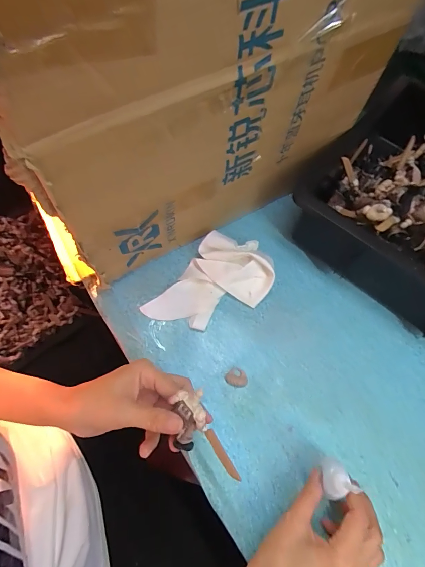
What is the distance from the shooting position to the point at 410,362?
0.388 meters

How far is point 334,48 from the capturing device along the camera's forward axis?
0.273 m

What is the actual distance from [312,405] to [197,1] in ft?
1.213

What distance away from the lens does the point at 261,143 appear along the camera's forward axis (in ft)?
1.070

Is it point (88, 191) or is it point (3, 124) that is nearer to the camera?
point (3, 124)

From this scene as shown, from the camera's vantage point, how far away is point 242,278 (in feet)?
1.323

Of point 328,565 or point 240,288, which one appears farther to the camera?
point 240,288

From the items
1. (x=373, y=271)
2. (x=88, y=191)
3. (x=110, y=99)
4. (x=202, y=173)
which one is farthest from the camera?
(x=373, y=271)

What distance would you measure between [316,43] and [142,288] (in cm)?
30.2

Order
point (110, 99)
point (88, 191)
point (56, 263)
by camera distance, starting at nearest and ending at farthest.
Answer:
point (110, 99) < point (88, 191) < point (56, 263)

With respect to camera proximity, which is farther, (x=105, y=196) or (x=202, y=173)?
(x=202, y=173)

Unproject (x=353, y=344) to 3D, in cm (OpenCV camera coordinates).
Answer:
(17.2, 7.4, 39.3)

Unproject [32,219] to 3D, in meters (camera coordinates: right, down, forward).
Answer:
(-0.381, -0.136, 0.683)

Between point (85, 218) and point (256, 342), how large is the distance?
0.236m

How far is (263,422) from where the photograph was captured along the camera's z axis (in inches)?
14.00

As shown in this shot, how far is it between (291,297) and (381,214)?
141mm

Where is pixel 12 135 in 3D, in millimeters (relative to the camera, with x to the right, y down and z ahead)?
(-116, -86, 187)

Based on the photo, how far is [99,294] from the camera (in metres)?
0.404

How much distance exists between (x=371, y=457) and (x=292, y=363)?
0.126m

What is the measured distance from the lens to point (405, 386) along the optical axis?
37.7cm

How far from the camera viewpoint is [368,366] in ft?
1.253

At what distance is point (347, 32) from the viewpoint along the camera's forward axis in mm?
265

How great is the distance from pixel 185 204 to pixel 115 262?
0.101m
